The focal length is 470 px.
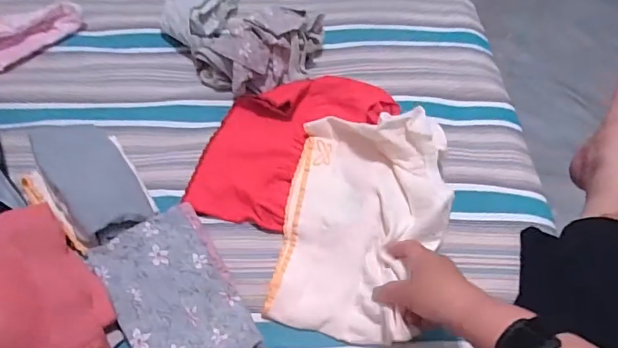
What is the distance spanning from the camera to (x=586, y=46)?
5.829 ft

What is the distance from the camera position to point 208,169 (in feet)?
2.00

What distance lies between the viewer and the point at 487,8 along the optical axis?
2.00 meters

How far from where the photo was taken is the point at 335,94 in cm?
70.8

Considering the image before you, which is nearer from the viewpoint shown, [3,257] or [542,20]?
[3,257]

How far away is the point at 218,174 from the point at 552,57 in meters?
1.65

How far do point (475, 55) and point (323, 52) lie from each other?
251 mm

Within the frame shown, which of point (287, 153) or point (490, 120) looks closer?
point (287, 153)

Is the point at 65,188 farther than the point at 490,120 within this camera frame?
No

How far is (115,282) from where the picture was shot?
488 millimetres

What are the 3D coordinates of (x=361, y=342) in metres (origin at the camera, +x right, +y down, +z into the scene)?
(0.055, 0.178, 0.490)

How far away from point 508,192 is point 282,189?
11.95 inches

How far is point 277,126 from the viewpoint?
667mm

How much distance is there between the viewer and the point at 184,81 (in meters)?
0.77

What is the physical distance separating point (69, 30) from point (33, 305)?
543mm

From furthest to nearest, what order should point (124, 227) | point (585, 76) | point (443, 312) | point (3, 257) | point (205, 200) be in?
point (585, 76) > point (205, 200) > point (124, 227) > point (3, 257) > point (443, 312)

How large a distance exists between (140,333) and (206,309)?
66 millimetres

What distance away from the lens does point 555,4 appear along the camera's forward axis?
76.17 inches

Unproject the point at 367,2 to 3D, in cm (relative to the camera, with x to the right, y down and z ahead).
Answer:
(11.6, -33.9, 96.4)

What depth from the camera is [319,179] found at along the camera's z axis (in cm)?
59.4

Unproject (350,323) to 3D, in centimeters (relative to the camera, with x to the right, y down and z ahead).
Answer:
(4.5, 16.1, 49.9)

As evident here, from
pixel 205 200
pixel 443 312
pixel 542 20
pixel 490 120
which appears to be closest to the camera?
pixel 443 312

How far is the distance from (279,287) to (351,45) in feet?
1.52
